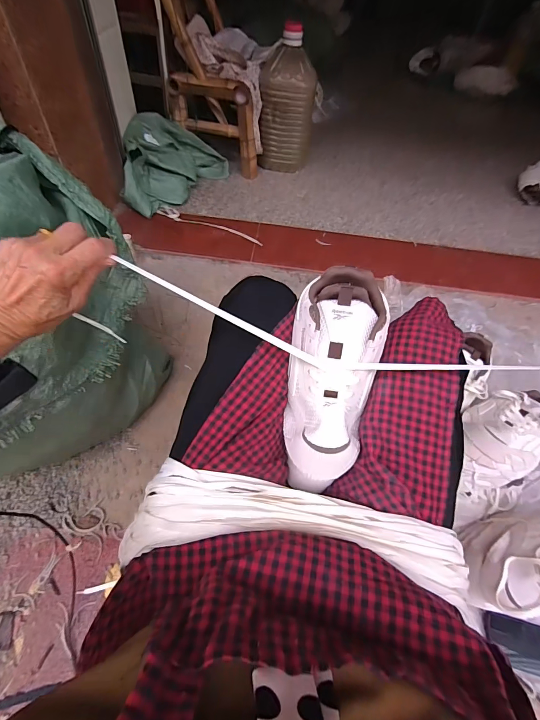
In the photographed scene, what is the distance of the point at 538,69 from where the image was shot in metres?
1.794

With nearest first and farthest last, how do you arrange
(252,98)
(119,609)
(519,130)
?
(119,609) → (252,98) → (519,130)

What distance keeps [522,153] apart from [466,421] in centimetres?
148.0

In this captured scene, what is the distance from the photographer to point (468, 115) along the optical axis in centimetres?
183.8

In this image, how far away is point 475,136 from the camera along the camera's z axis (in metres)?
1.678

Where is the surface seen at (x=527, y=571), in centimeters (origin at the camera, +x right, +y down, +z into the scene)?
(41.1, 33.8, 55.7)

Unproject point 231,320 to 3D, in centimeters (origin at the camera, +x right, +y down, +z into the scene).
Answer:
(-4.1, -4.2, 36.6)

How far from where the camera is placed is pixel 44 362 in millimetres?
511

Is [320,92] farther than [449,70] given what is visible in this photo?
No

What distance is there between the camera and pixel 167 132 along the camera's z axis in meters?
1.237

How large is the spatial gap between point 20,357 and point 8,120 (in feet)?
2.062

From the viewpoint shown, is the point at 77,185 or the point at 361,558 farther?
the point at 77,185

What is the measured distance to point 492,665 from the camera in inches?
9.06

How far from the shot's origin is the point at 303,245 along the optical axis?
3.555 ft

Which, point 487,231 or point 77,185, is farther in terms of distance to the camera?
point 487,231

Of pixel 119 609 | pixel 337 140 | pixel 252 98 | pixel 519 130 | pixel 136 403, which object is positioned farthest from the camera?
pixel 519 130

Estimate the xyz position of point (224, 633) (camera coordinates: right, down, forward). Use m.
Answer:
(-0.027, 0.161, 0.205)

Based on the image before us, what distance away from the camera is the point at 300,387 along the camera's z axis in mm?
412

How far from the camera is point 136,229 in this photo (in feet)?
3.550

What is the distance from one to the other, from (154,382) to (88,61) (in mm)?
824

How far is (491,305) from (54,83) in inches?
50.07

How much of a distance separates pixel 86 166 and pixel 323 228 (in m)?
0.734

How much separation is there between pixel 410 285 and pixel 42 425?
0.935 metres
